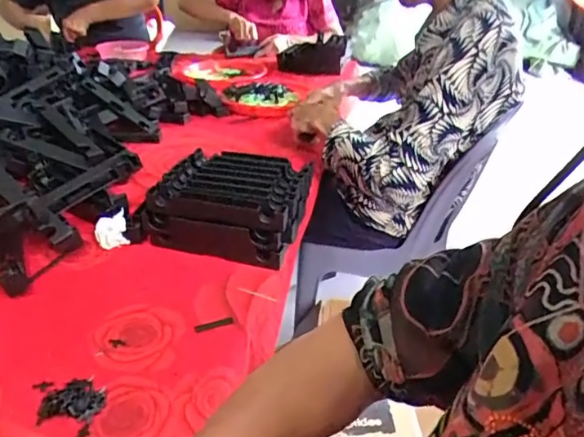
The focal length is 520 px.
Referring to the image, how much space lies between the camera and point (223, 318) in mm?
629

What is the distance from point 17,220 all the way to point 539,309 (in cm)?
67.0

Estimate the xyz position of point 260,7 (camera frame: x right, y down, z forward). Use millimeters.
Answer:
(-103, -683, 1692)

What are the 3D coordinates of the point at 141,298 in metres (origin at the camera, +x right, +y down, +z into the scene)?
(-0.188, 0.100, 0.652)

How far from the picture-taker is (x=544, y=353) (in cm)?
23.8

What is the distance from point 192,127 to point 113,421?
80.7 centimetres

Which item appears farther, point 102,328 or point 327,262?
point 327,262

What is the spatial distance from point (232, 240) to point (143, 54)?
4.193ft

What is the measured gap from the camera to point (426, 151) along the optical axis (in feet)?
2.756

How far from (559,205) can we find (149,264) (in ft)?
1.878

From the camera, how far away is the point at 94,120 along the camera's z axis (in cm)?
108.8

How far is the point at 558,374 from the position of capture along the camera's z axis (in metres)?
0.230

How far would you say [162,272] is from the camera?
28.02 inches

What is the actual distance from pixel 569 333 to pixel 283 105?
45.88 inches

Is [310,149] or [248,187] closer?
[248,187]

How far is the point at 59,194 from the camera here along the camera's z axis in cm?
78.6

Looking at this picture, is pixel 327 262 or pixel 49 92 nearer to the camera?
pixel 49 92

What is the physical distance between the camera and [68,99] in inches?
42.14

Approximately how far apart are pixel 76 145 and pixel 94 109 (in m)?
0.207

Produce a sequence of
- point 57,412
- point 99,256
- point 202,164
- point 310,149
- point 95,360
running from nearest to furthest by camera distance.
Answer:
1. point 57,412
2. point 95,360
3. point 99,256
4. point 202,164
5. point 310,149

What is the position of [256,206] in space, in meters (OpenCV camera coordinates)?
(-0.049, -0.016, 0.723)

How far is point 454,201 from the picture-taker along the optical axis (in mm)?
1057

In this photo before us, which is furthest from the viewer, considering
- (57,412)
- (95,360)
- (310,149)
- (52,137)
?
(310,149)
